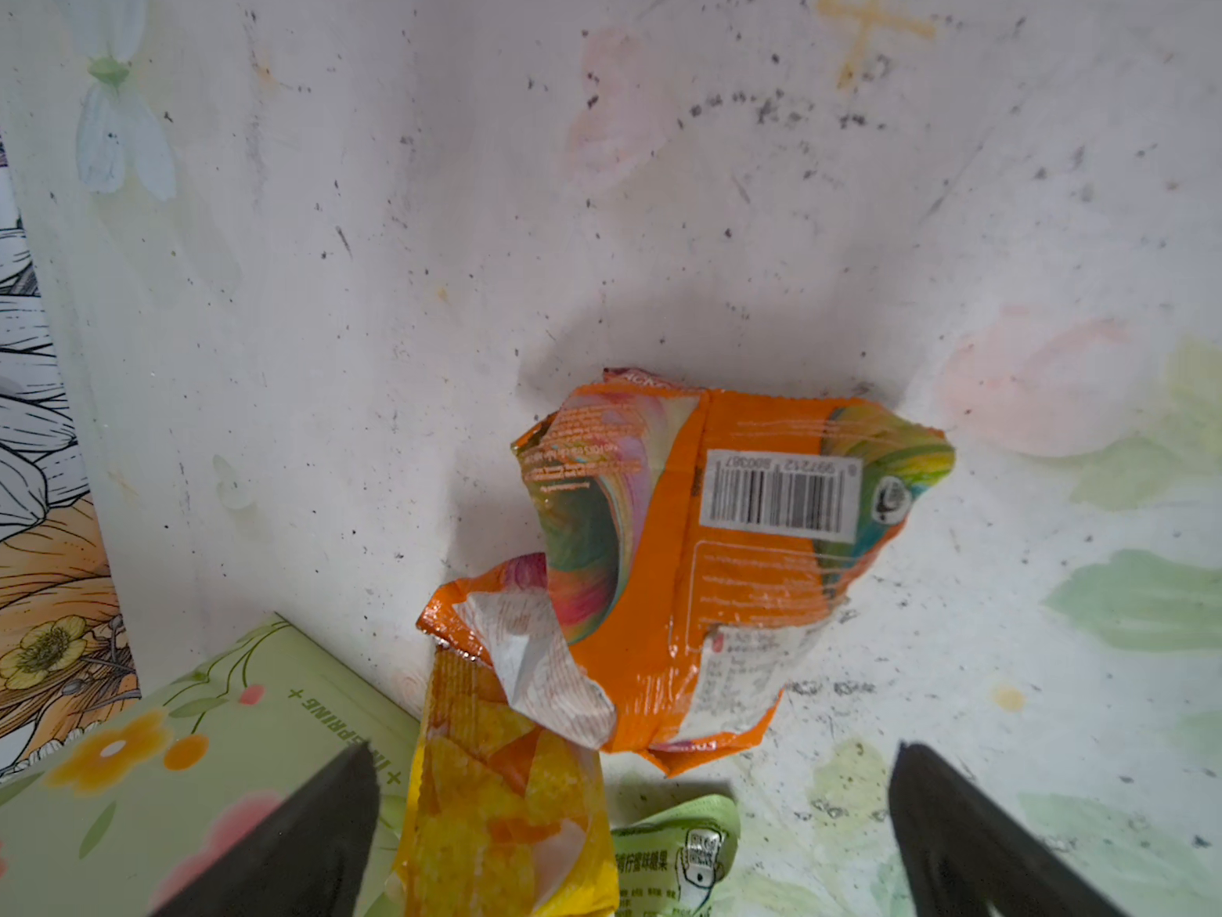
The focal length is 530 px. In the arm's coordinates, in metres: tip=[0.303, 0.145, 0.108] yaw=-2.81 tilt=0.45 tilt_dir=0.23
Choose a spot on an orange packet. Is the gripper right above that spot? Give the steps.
Orange packet: at (710, 563)
Going straight down, the gripper lands at: (694, 644)
Gap right in the image ≈ 0.000 m
Gap up in the image ≈ 0.016 m
Image right, in the arm's axes = (cos(yaw), sin(yaw)) = (cos(-2.81), sin(-2.81)) = (-0.946, -0.326)
Image up, in the arm's axes = (-sin(yaw), cos(yaw)) = (0.326, -0.946)
Move = gap right × image right + gap up × image up = 0.000 × (-0.946, -0.326) + 0.016 × (0.326, -0.946) = (0.005, -0.015) m
Goal = tip + move = (0.303, 0.145) + (0.005, -0.015) = (0.308, 0.130) m
Length of the move = √(0.005² + (-0.015)²) = 0.016 m
Lined up (within 0.02 m)? 0.016 < 0.02, so yes
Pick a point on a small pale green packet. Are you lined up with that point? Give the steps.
Small pale green packet: at (679, 857)
Going straight down, the gripper lands at: (694, 644)
Gap right in the image ≈ -0.013 m
Gap up in the image ≈ -0.136 m
Image right, in the arm's axes = (cos(yaw), sin(yaw)) = (cos(-2.81), sin(-2.81)) = (-0.946, -0.326)
Image up, in the arm's axes = (-sin(yaw), cos(yaw)) = (0.326, -0.946)
Move = gap right × image right + gap up × image up = -0.013 × (-0.946, -0.326) + (-0.136) × (0.326, -0.946) = (-0.032, 0.133) m
Goal = tip + move = (0.303, 0.145) + (-0.032, 0.133) = (0.271, 0.278) m
Length of the move = √((-0.032)² + 0.133²) = 0.137 m
Lined up (within 0.02 m)? 0.137 ≥ 0.02, so no
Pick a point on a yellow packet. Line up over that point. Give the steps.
Yellow packet: at (499, 798)
Going straight down, the gripper lands at: (694, 644)
Gap right in the image ≈ -0.061 m
Gap up in the image ≈ -0.075 m
Image right, in the arm's axes = (cos(yaw), sin(yaw)) = (cos(-2.81), sin(-2.81)) = (-0.946, -0.326)
Image up, in the arm's axes = (-sin(yaw), cos(yaw)) = (0.326, -0.946)
Move = gap right × image right + gap up × image up = -0.061 × (-0.946, -0.326) + (-0.075) × (0.326, -0.946) = (0.033, 0.091) m
Goal = tip + move = (0.303, 0.145) + (0.033, 0.091) = (0.336, 0.236) m
Length of the move = √(0.033² + 0.091²) = 0.097 m
Lined up already (within 0.02 m)? 0.097 ≥ 0.02, so no
